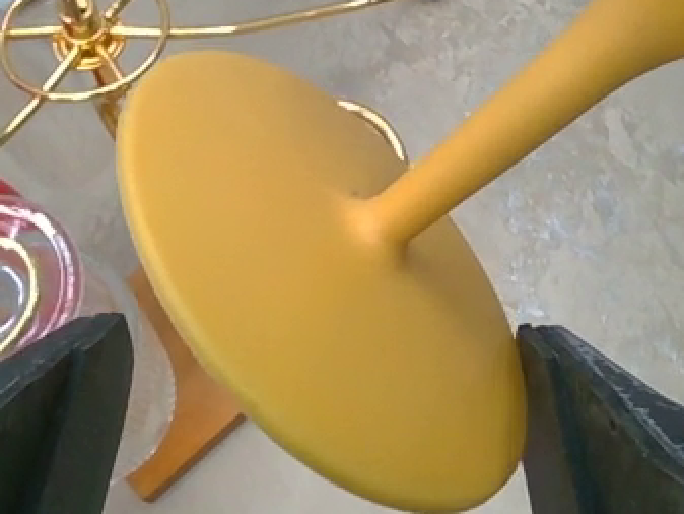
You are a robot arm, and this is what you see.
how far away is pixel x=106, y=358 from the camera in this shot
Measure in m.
0.136

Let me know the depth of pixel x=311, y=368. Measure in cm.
10.1

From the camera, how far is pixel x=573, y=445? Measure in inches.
4.2

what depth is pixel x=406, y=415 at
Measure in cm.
10.8

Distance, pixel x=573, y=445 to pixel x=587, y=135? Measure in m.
0.550

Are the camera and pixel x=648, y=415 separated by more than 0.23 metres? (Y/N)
N

